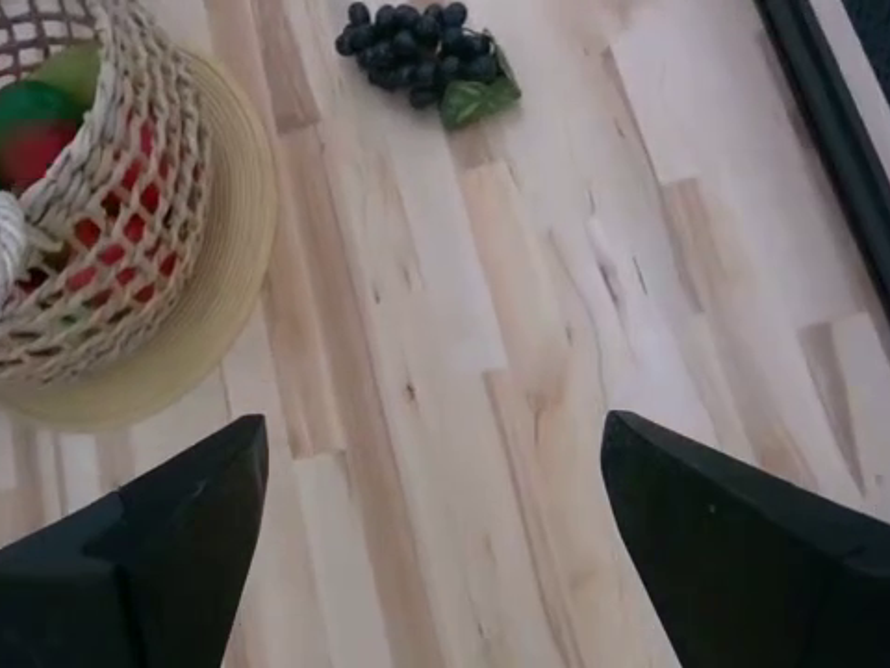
**Question:** Depth estimate for the basket at (114, 242), please.
**Answer:** 363 millimeters.

**Question:** Please report the left/right offset of the basket at (114, 242) from the gripper.
**Answer:** Left: 172 millimeters.

